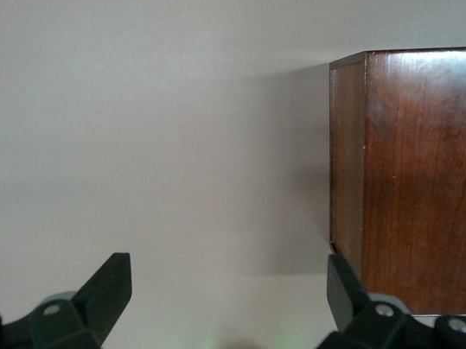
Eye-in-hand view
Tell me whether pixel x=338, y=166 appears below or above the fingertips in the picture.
Above.

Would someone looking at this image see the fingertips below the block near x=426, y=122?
Yes.

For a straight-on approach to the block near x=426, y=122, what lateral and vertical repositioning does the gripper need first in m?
0.219 metres to the right, then 0.069 metres up.

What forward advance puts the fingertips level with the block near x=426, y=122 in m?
0.238 metres.

